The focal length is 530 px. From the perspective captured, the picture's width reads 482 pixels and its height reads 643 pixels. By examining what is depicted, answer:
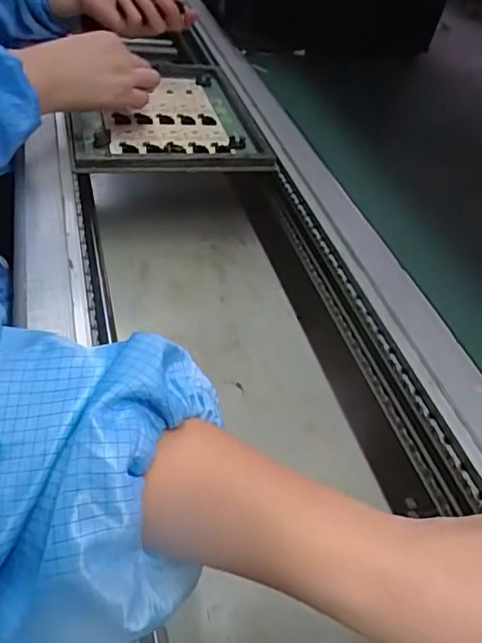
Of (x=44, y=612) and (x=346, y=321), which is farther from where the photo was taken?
(x=346, y=321)

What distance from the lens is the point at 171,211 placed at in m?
0.67

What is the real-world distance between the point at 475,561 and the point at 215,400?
0.13 meters

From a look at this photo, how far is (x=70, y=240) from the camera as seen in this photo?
42.0cm

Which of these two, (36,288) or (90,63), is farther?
(90,63)

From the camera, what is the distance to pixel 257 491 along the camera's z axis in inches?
8.65

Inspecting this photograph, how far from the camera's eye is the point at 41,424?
0.22m

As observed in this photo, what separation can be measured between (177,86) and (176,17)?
0.08 m

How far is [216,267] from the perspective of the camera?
23.32 inches

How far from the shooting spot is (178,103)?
0.62m

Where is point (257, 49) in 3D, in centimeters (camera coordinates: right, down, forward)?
(2.4, -38.9, 76.0)

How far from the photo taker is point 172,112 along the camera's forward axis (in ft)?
1.98

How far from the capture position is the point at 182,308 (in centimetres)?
53.7

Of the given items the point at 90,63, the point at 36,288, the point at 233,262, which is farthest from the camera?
the point at 233,262

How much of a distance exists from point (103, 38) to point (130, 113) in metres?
0.09

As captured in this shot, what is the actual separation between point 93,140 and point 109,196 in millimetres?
131

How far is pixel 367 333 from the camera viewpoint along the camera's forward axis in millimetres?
419

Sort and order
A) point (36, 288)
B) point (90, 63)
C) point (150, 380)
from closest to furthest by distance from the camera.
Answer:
point (150, 380) → point (36, 288) → point (90, 63)

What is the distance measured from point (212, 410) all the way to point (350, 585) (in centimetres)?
10.1

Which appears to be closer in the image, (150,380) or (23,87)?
(150,380)

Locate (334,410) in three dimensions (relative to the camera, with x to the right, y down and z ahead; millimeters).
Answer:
(80, 77, 465)

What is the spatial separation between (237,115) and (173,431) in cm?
48.3

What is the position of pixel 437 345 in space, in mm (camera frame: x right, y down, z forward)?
(143, 17, 396)
